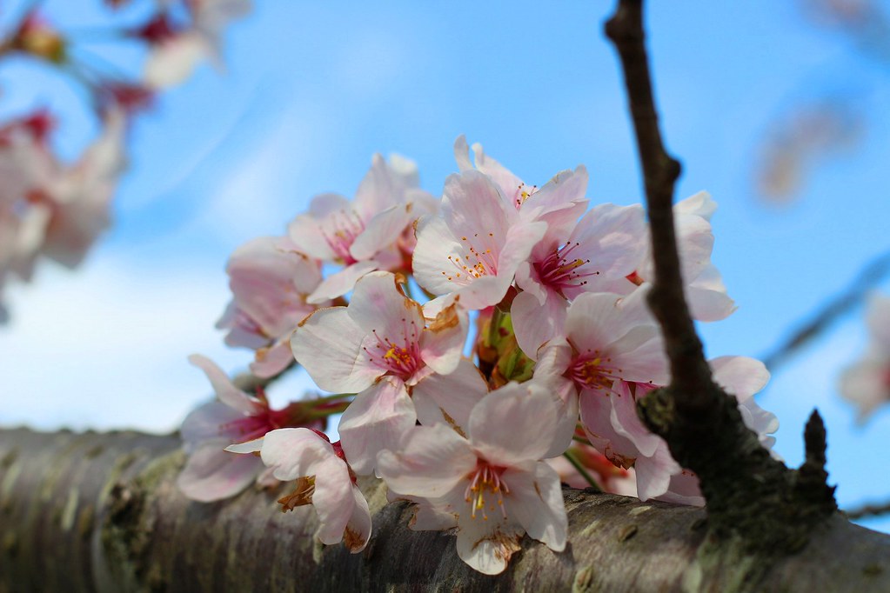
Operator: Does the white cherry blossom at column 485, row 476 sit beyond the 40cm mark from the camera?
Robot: No
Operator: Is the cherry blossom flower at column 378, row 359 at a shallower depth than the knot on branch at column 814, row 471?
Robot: No
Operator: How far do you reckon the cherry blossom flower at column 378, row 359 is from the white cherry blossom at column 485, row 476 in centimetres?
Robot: ~3.3cm
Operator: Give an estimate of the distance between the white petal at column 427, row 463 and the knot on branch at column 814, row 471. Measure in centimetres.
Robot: ~7.1cm
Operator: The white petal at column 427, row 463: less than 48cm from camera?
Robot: Yes
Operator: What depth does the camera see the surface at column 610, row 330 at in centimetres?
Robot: ~23.5cm
